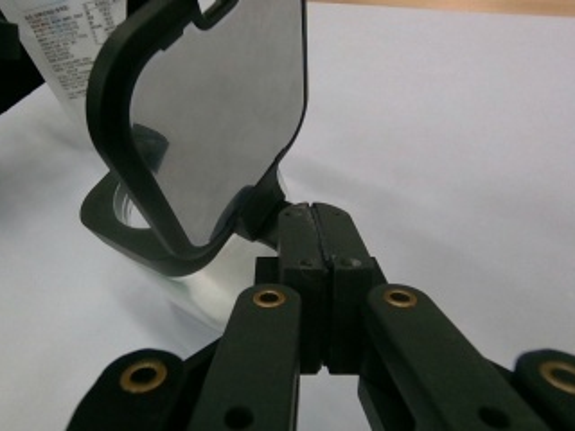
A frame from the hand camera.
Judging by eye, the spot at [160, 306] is 23 cm from the camera.
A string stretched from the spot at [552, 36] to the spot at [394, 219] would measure 19 cm.
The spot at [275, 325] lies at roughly 7 cm from the camera.
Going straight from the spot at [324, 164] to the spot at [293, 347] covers 21 cm.
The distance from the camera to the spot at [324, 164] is 26 cm.
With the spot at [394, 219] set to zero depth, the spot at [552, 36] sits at 6 cm.
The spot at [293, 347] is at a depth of 6 cm.
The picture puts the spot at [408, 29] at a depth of 33 cm.
